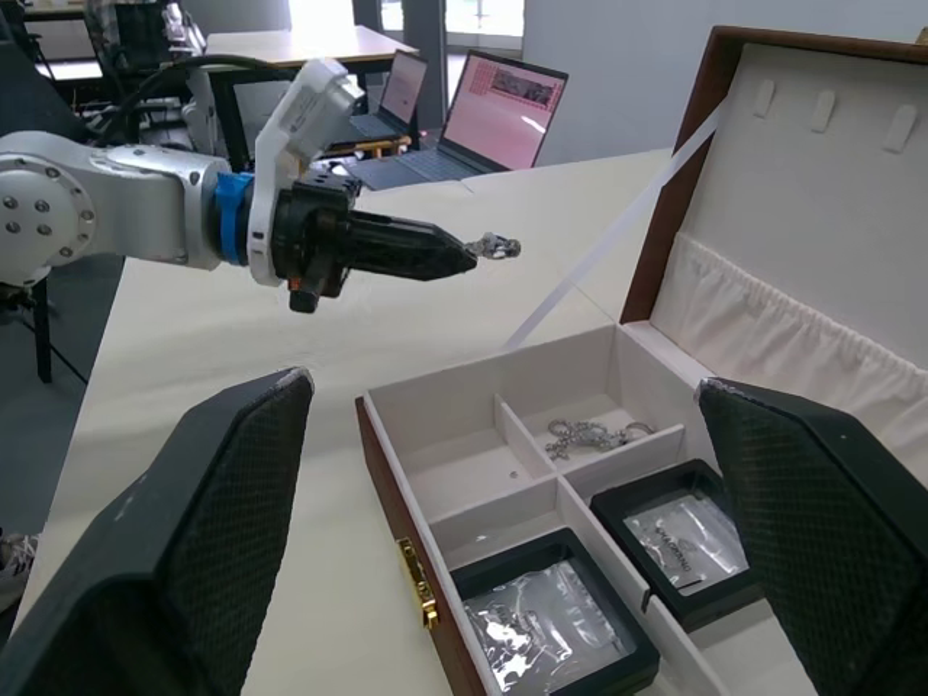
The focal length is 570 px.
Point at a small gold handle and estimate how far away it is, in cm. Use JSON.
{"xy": [427, 605], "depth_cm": 21.0}
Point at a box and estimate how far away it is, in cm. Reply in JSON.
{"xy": [693, 605], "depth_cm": 23.1}
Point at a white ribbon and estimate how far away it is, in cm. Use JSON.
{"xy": [645, 199], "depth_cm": 30.7}
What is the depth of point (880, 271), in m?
0.23
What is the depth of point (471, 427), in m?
0.33
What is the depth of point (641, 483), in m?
0.28
